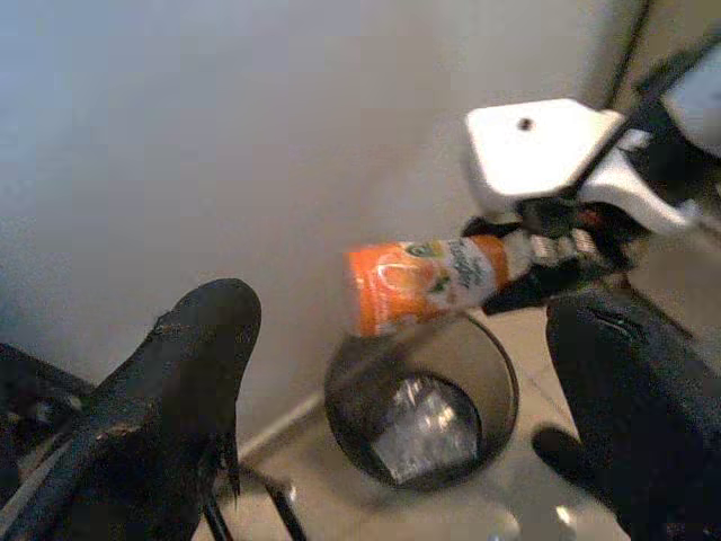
How far into the scene is pixel [553, 139], counting from the camera?
Options: 4.3 inches | 7.7 inches
7.7 inches
How far into the scene is pixel [158, 431], counting from the camera?
Options: 2.4 inches | 4.5 inches | 1.3 inches
2.4 inches
How far into the scene is pixel [581, 246], counting from the camera?
Options: 2.3 inches | 4.4 inches | 8.6 inches | 1.2 inches
8.6 inches
